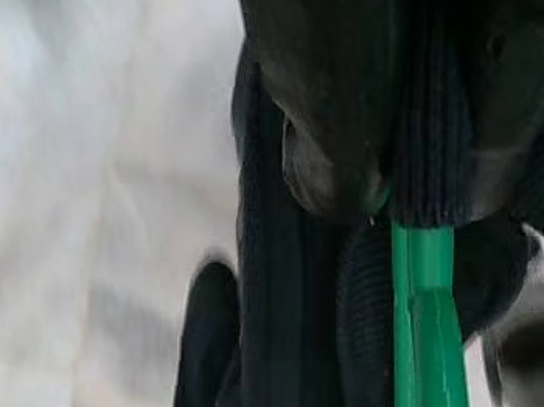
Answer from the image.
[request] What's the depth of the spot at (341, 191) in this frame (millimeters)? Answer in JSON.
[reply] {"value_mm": 78}
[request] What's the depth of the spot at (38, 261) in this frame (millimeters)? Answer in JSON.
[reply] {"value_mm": 885}
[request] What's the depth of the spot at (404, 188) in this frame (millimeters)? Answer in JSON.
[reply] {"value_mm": 71}
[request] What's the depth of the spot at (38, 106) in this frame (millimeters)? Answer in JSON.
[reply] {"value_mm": 838}
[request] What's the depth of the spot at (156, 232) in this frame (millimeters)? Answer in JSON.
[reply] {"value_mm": 868}
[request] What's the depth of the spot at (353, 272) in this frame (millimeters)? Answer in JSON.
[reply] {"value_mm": 109}
